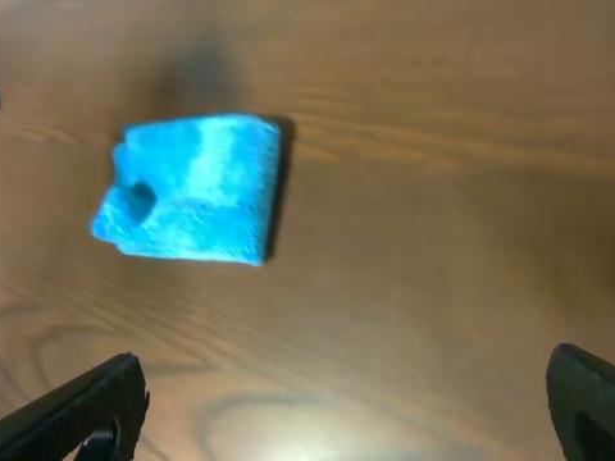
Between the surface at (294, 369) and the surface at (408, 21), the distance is 30.3 centimeters.
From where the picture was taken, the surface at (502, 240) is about 26.1 centimeters away.
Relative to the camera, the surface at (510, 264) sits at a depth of 25.4 centimeters.
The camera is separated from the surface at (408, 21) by 35.5 centimeters.
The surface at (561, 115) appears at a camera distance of 27.1 centimeters.
